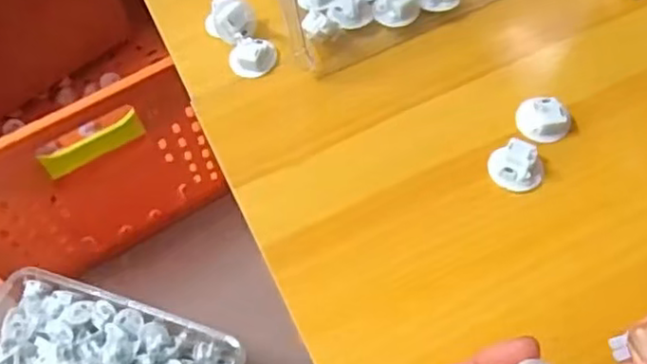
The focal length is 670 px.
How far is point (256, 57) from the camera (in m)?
0.466
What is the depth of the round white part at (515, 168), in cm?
40.8
